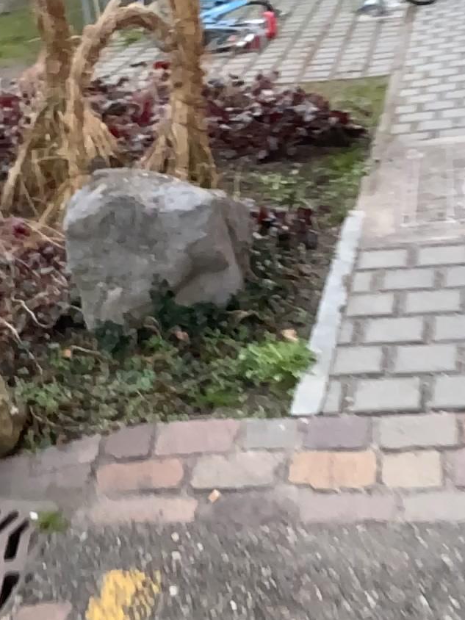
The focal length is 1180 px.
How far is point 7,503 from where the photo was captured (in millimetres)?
2880

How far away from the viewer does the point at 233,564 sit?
2524mm

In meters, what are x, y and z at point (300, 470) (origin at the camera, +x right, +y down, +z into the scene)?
(0.16, 0.37, 2.80)

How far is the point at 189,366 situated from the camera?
3322 mm

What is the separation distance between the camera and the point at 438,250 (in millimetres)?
3856

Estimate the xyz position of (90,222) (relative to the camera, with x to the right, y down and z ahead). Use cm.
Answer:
(-42, -26, 345)

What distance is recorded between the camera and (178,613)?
2.40 m

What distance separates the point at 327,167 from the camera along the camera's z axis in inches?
191

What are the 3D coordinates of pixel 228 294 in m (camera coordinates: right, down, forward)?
(-0.01, -0.05, 3.56)

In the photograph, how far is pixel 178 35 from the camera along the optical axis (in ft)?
13.9

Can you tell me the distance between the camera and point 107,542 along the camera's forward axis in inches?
105

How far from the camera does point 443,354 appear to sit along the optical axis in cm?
319
